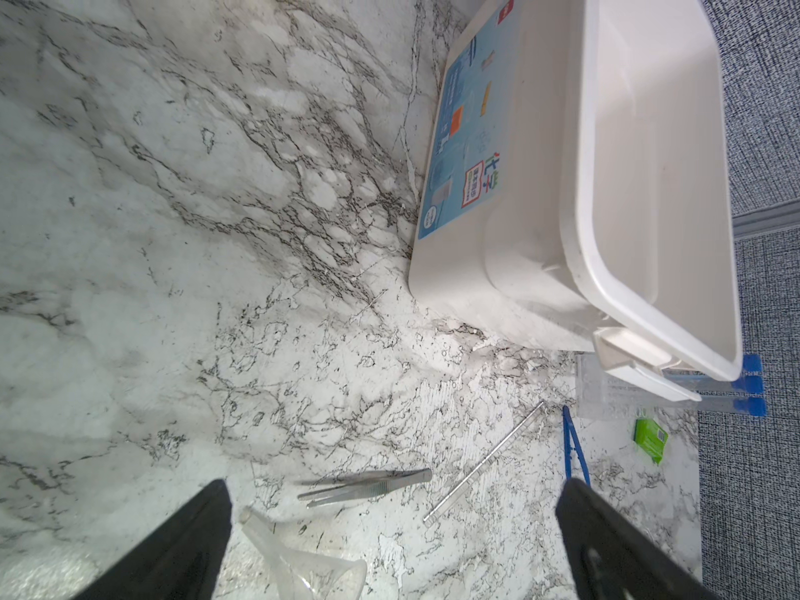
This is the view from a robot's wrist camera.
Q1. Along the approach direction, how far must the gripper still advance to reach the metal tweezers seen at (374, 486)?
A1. Close to 11.6 cm.

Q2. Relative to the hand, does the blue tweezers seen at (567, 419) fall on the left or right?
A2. I'm going with right.

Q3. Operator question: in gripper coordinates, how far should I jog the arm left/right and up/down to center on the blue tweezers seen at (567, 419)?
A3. In the gripper's frame, pointing the fingers straight at the blue tweezers seen at (567, 419) calls for a shift of 21.7 cm right and 21.1 cm down.

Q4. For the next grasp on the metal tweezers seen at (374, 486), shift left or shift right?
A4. Left, that's it.

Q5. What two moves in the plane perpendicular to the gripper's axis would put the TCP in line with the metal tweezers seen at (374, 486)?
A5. It's 1.2 cm left and 14.8 cm down in the gripper's frame.

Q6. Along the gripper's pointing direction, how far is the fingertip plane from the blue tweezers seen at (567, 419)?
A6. 24.6 cm more.

